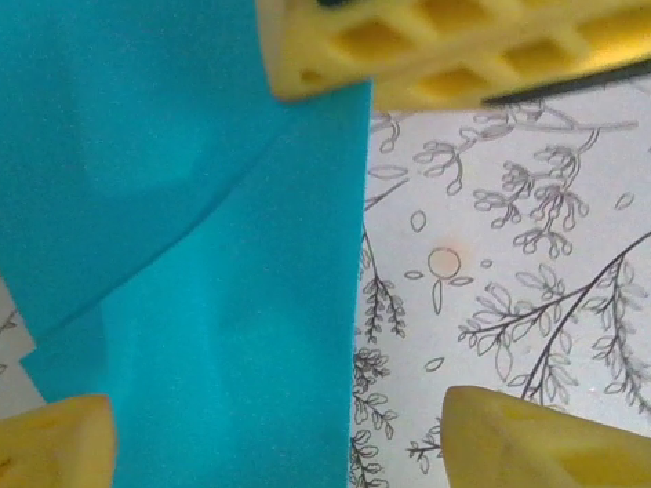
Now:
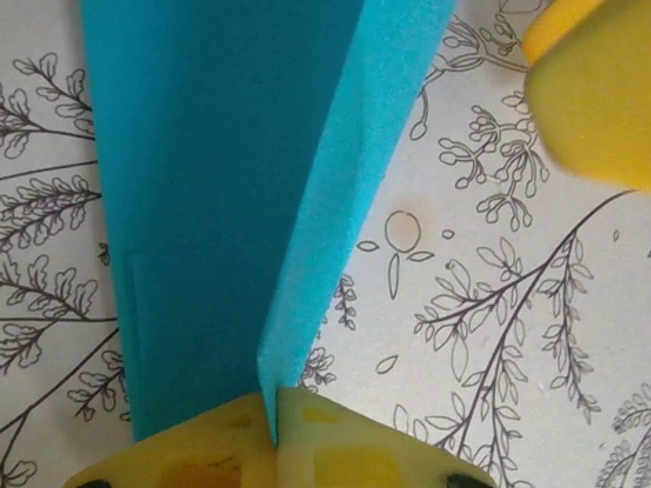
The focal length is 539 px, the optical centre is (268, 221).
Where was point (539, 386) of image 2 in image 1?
[592, 390]
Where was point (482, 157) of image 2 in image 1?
[516, 202]
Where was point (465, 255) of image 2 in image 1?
[504, 279]
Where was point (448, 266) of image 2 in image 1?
[488, 288]
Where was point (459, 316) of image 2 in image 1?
[501, 328]
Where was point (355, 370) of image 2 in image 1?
[407, 367]
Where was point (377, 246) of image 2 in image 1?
[422, 274]
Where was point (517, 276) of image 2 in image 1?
[560, 295]
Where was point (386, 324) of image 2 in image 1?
[433, 333]
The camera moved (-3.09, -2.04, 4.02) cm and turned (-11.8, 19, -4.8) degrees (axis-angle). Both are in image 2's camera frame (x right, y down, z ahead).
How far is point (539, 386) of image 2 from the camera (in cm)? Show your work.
Same point in image 1: (592, 390)
Lens distortion: small
Without the rotation = (592, 390) rotated by (11.8, -19, 4.8) degrees = (366, 276)
Parallax in x = 366 - 539 = -173 px
Pixels from centre = 366 - 268 = 98 px
Depth = (focal length * move right - pixels from centre * move ahead) / parallax = (539 * (-3.09) - 98 * 4.02) / (-173) = (-1665.51 - 393.96) / (-173) = -2059.47 / (-173) = 11.9 cm
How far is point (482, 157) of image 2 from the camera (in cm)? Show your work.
Same point in image 1: (516, 202)
Lens distortion: small
Without the rotation = (516, 202) rotated by (11.8, -19, 4.8) degrees = (330, 107)
Parallax in x = 330 - 482 = -152 px
Pixels from centre = 330 - 268 = 62 px
Depth = (focal length * move right - pixels from centre * move ahead) / parallax = (539 * (-3.09) - 62 * 4.02) / (-152) = (-1665.51 - 249.24) / (-152) = -1914.75 / (-152) = 12.6 cm
